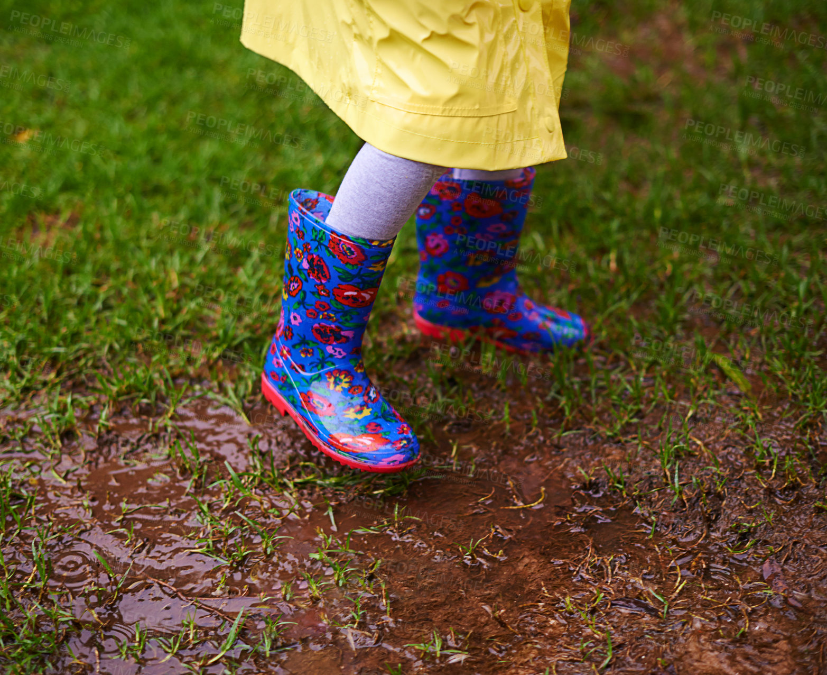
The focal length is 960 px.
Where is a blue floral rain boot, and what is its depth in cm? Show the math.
Pixel: (333, 344)
Opposite edges: (306, 190), (358, 468)
Size in the image = √((358 − 306)² + (468 − 190)²) = 283 px
Real size ≈ 23.8 cm
Depth = focal length × real size ÷ size in the image = 960 × 23.8 ÷ 283 = 80.7 cm
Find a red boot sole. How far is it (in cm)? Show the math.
Pixel: (475, 333)
Opposite edges: (417, 326), (587, 348)
Size in the image = √((587 − 417)² + (348 − 326)²) = 171 px
Real size ≈ 17.4 cm
Depth = focal length × real size ÷ size in the image = 960 × 17.4 ÷ 171 = 97.7 cm
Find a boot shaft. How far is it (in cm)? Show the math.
Pixel: (326, 285)
Opposite edges: (326, 194), (326, 368)
Size in the image = 368 − 194 = 174 px
Real size ≈ 14.3 cm
Depth = focal length × real size ÷ size in the image = 960 × 14.3 ÷ 174 = 78.9 cm
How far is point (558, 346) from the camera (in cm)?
95.4
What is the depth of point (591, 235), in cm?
110.4
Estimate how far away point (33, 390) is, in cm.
91.9
